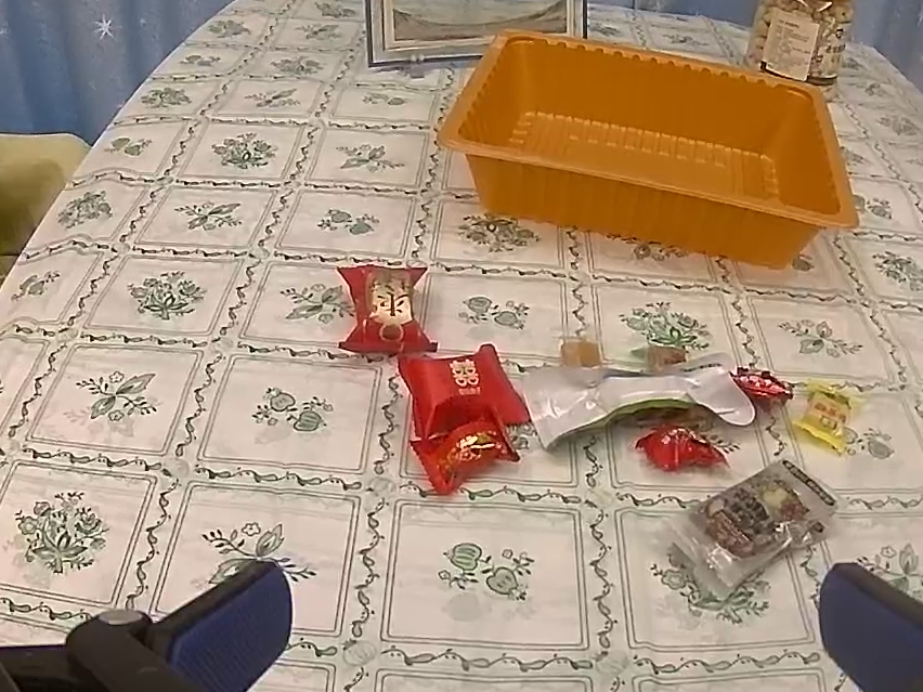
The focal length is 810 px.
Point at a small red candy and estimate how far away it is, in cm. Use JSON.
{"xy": [388, 326], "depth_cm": 41.8}
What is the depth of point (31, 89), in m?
1.000
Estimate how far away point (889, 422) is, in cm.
43.7
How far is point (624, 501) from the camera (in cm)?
37.9
